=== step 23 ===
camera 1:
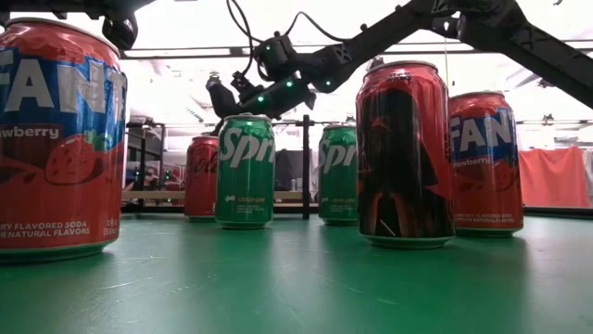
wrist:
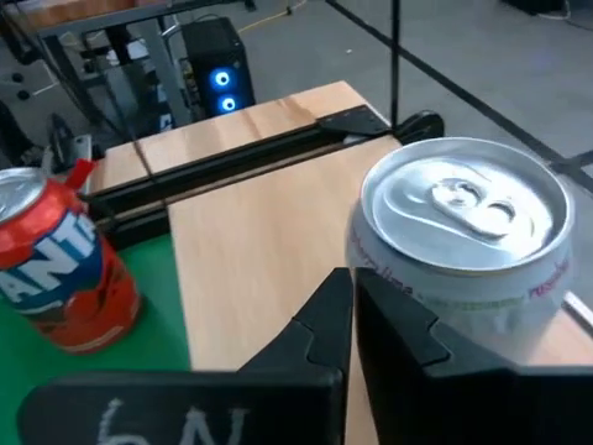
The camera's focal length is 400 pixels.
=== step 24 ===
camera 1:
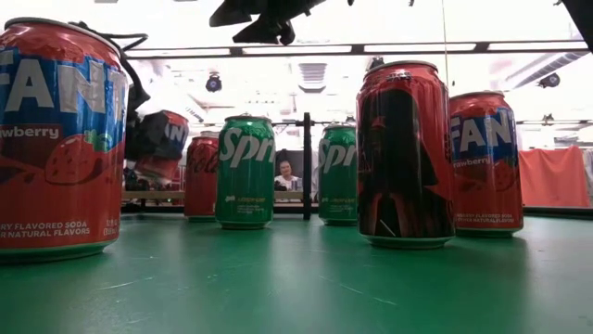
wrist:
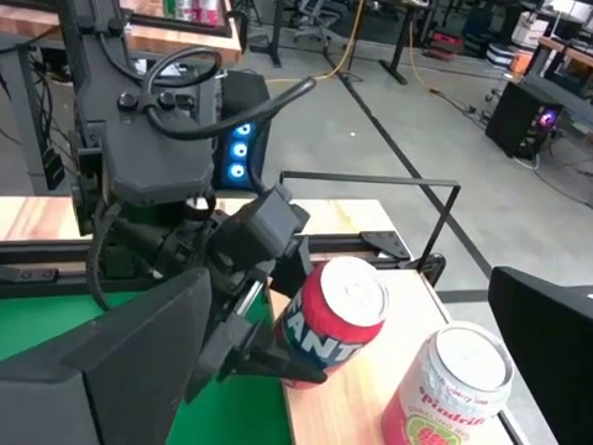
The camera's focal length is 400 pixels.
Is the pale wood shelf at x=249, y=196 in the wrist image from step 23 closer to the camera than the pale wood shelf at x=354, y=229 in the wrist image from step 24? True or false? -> true
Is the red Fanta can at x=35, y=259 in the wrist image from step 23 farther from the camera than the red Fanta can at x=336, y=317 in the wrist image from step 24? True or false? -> false
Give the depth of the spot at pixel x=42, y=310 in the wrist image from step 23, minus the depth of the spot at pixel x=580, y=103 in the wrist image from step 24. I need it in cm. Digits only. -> -243.9
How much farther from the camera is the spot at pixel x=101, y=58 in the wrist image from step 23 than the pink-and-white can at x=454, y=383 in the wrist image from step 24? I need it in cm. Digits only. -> 225.1
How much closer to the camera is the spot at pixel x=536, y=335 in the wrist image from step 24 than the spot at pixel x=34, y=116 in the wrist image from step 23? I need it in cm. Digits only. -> 214.7
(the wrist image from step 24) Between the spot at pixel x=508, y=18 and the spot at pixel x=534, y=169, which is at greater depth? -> spot at pixel x=508, y=18
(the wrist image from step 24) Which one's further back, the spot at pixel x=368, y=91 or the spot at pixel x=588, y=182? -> spot at pixel x=368, y=91
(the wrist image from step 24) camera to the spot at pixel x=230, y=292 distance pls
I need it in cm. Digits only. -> 29.7
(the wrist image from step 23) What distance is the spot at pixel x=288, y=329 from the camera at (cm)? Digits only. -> 7.1
